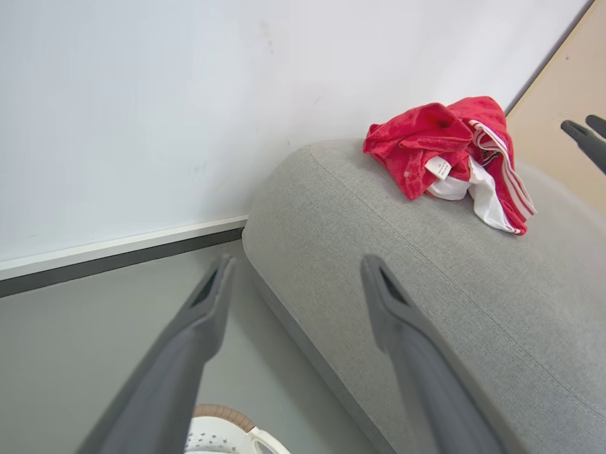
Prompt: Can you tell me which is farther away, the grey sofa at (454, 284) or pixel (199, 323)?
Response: The grey sofa at (454, 284).

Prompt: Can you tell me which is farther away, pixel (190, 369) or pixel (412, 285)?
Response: Pixel (412, 285).

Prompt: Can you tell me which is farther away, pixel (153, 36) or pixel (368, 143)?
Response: Pixel (368, 143).

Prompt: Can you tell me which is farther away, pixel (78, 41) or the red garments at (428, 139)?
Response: The red garments at (428, 139).

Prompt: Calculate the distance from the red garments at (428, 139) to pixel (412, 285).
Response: Roughly 19.3cm.

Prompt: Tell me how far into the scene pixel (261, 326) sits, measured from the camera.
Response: Roughly 58.4cm.

